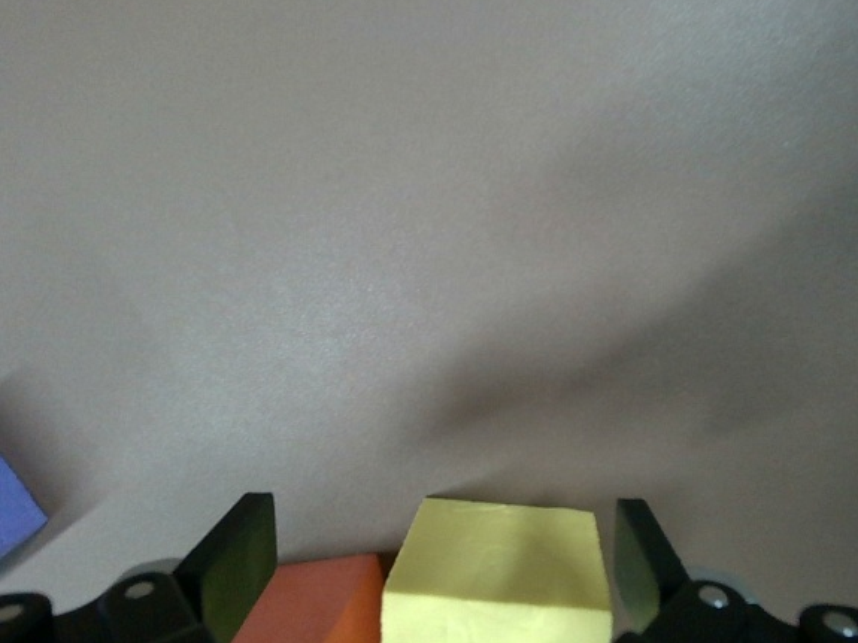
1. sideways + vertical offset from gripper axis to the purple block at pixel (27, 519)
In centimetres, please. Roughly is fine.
17 cm to the left, 3 cm down
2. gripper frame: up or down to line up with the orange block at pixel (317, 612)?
down
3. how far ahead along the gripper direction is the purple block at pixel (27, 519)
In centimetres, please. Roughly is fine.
6 cm
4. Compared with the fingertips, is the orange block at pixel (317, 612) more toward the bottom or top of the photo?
bottom
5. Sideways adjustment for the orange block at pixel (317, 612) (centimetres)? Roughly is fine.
5 cm to the left
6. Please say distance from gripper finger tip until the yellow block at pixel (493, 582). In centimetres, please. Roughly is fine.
2 cm
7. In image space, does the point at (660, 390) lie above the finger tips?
yes
